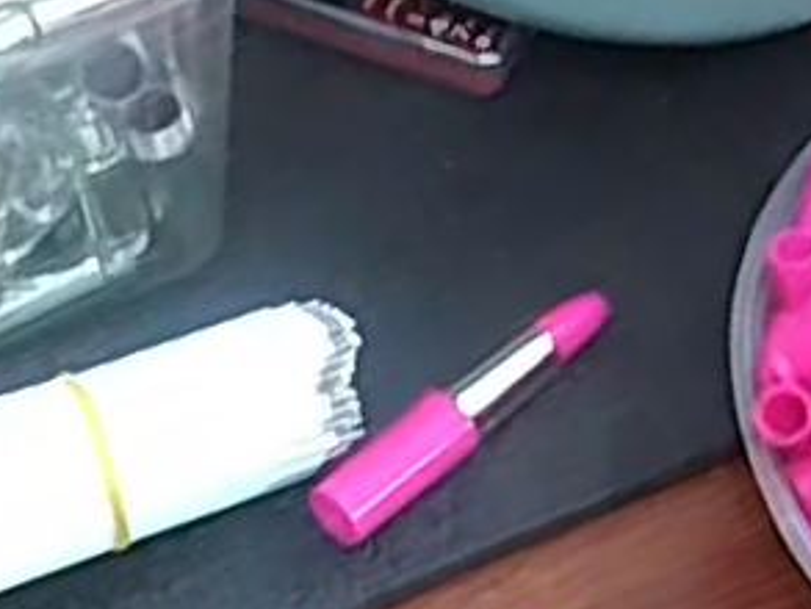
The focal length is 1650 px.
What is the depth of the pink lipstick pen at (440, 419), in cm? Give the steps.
Opposite edges: (320, 528), (607, 300)
True size across the view ≈ 9.4 cm
Apparent size = √((607 − 320)² + (528 − 300)²) = 367 px
Depth = focal length × true size / apparent size = 1650 × 9.4 / 367 = 42.3 cm
